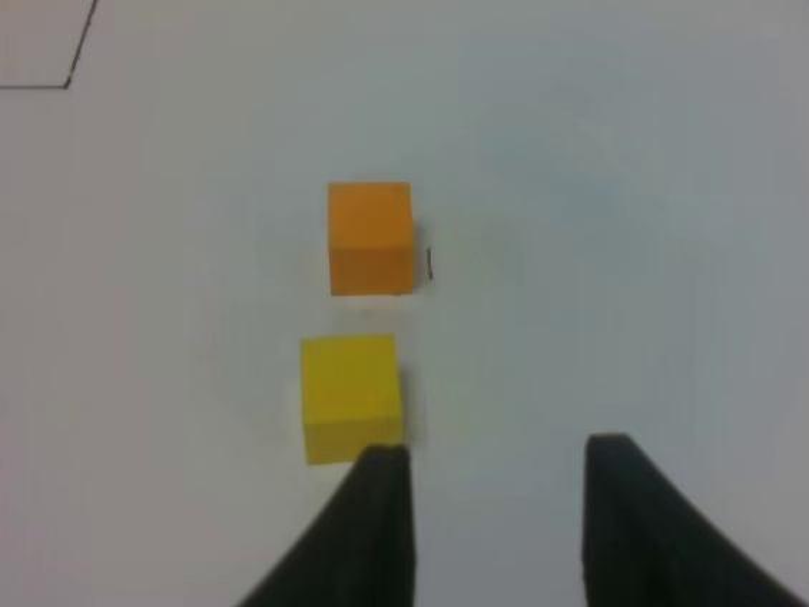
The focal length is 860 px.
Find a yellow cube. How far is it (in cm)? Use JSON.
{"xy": [351, 388], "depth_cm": 34.9}
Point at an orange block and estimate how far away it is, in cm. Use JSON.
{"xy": [370, 219], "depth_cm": 40.0}
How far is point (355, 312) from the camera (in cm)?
41.5
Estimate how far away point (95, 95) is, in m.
0.485
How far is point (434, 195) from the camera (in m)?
0.466
